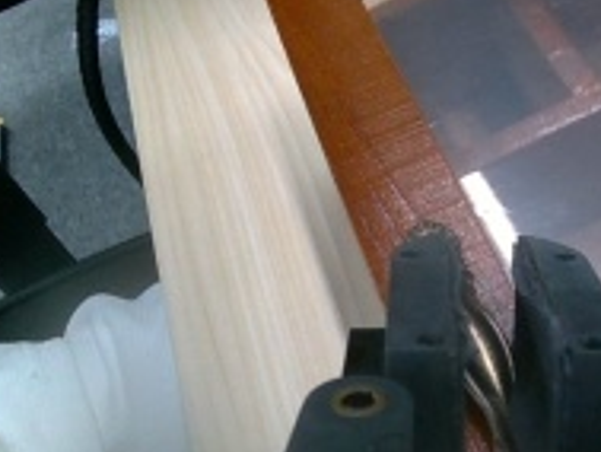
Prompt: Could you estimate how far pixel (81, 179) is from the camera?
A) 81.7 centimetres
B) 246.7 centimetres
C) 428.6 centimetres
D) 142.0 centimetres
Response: D

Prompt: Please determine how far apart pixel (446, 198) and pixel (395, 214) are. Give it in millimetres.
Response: 12 millimetres

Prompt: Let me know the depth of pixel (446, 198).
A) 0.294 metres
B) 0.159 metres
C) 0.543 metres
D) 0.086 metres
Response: B

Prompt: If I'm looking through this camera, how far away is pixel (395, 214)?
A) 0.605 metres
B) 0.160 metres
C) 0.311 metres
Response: B

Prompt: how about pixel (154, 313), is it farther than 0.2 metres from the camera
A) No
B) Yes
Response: B

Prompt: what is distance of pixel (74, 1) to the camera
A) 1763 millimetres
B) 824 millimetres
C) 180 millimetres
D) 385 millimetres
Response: A

